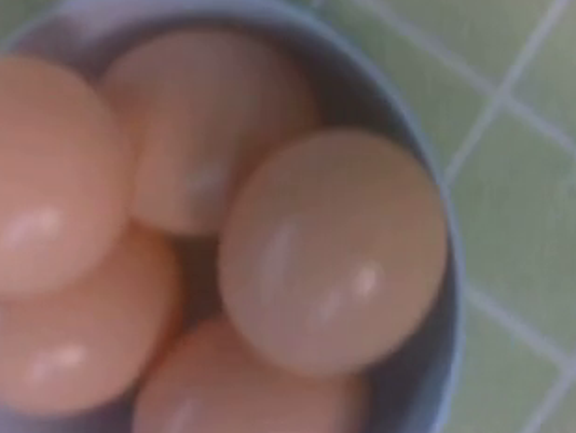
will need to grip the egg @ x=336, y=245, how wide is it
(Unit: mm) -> about 43 millimeters
